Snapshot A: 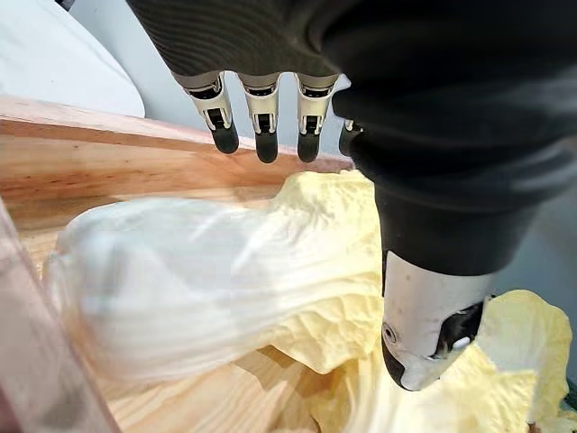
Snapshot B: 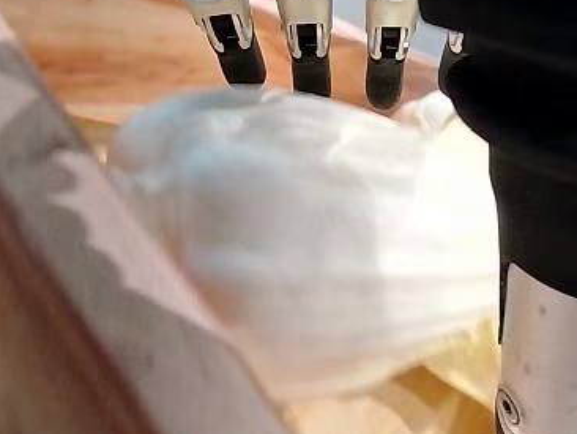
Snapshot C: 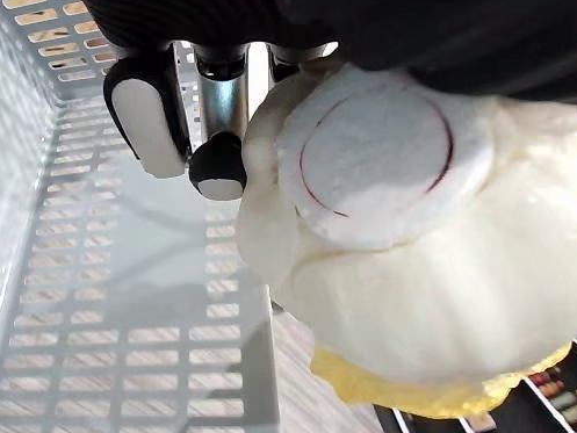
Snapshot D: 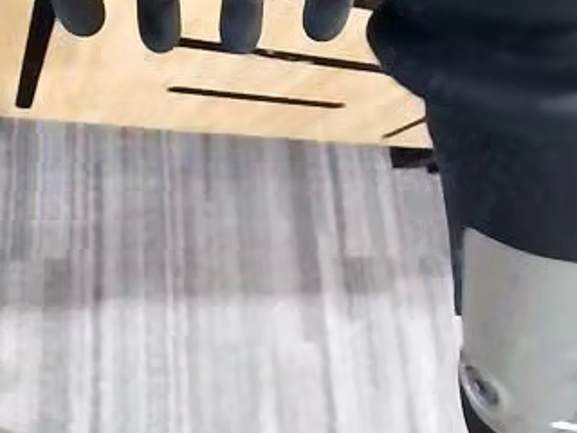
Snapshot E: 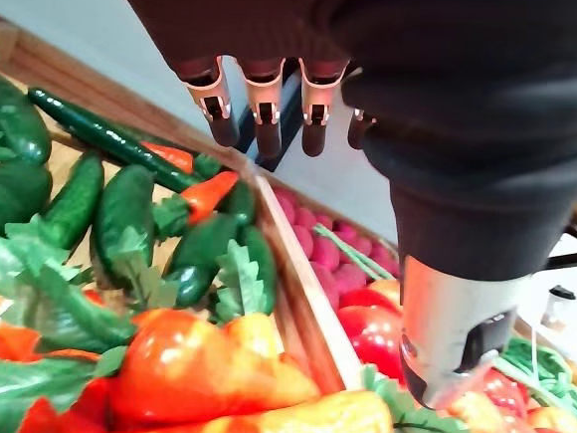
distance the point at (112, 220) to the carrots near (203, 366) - 15 centimeters
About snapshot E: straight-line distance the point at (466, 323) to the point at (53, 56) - 59 centimeters
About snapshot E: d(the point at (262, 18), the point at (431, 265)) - 7 centimeters
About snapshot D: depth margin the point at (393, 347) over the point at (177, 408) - 15 centimeters
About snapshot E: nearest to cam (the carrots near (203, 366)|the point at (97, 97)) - the carrots near (203, 366)
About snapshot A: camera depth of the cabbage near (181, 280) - 13 centimeters
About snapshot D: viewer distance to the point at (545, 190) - 7 centimeters
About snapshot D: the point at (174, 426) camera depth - 60 centimeters
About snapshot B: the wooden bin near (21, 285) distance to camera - 7 centimeters
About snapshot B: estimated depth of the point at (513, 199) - 6 centimeters
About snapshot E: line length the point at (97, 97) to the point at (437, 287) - 55 centimeters
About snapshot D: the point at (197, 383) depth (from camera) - 62 centimeters
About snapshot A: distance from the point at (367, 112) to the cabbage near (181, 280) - 11 centimeters
